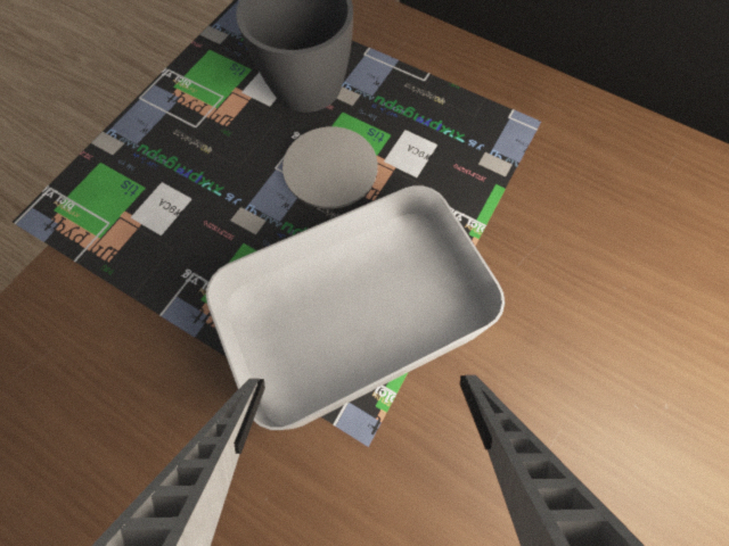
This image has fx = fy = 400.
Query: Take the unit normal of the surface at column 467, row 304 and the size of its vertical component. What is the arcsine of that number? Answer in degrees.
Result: 90
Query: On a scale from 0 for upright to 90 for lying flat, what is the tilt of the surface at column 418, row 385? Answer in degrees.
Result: 90
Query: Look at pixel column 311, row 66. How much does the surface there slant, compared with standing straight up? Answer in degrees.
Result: 5
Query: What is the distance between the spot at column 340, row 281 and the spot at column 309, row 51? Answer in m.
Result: 0.206
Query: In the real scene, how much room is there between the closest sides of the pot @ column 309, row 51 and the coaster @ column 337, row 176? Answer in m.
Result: 0.025
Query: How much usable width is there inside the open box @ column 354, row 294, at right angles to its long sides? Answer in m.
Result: 0.134
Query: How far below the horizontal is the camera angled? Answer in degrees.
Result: 70
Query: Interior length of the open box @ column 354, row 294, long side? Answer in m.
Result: 0.211
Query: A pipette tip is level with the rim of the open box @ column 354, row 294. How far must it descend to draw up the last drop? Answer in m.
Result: 0.047
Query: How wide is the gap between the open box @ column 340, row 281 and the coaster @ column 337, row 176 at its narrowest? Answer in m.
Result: 0.032
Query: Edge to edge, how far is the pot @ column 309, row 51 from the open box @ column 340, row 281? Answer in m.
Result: 0.141
